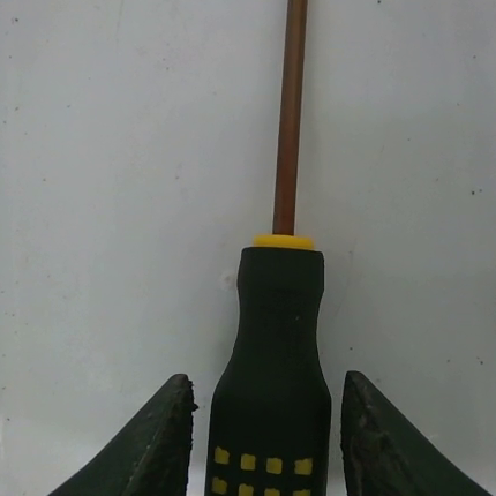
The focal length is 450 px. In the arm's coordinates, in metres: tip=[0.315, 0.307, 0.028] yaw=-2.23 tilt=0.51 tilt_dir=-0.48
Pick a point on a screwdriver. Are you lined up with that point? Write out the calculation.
Screwdriver: at (270, 408)
Spot straight below the gripper: (267, 398)
Error right in the image ≈ 0.002 m
Error up in the image ≈ 0.001 m
Image right, in the arm's axes = (cos(yaw), sin(yaw)) = (cos(-2.23), sin(-2.23)) = (-0.612, -0.790)
Image up, in the arm's axes = (-sin(yaw), cos(yaw)) = (0.790, -0.612)
Move = error right × image right + error up × image up = 0.002 × (-0.612, -0.790) + 0.001 × (0.790, -0.612) = (0.000, -0.002) m
Goal = tip + move = (0.315, 0.307) + (0.000, -0.002) = (0.315, 0.305) m
Length of the move = √(0.000² + (-0.002)²) = 0.002 m
Lined up (within 0.02 m)? 0.002 < 0.02, so yes
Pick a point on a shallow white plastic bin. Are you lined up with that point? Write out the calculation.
Shallow white plastic bin: at (83, 103)
Spot straight below the gripper: (267, 398)
Error right in the image ≈ -0.050 m
Error up in the image ≈ 0.070 m
Image right, in the arm's axes = (cos(yaw), sin(yaw)) = (cos(-2.23), sin(-2.23)) = (-0.612, -0.790)
Image up, in the arm's axes = (-sin(yaw), cos(yaw)) = (0.790, -0.612)
Move = error right × image right + error up × image up = -0.050 × (-0.612, -0.790) + 0.070 × (0.790, -0.612) = (0.086, -0.003) m
Goal = tip + move = (0.315, 0.307) + (0.086, -0.003) = (0.401, 0.304) m
Length of the move = √(0.086² + (-0.003)²) = 0.086 m
Lined up (within 0.02 m)? 0.086 ≥ 0.02, so no
